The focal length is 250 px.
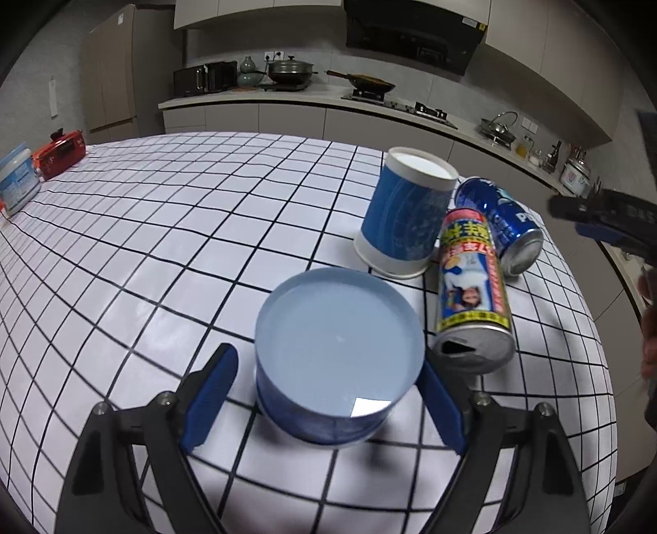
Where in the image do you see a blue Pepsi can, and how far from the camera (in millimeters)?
(503, 218), 181 millimeters

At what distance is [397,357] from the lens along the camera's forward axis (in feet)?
0.282

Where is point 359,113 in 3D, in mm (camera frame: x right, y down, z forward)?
(222, -933, 1168)

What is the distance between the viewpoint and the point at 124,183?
25.9cm

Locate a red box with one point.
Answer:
[60,154]

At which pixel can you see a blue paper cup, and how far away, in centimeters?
[405, 216], 15.8 centimeters

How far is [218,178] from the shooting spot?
0.875 feet

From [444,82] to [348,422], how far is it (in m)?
2.053

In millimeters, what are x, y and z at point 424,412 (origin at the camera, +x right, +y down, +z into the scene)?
(59, 75, 118)

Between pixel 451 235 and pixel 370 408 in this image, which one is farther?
pixel 451 235

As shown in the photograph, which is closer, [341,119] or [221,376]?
[221,376]

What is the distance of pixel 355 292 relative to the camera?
10.0 centimetres

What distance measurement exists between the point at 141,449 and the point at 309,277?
130mm

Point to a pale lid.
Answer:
(339, 353)

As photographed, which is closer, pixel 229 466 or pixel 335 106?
pixel 229 466

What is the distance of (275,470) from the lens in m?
0.093

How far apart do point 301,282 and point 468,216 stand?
158mm

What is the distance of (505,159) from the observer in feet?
3.572

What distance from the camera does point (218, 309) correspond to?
0.151 meters

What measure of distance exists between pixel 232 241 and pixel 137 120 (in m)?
2.006

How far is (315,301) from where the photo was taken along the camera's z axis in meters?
0.096
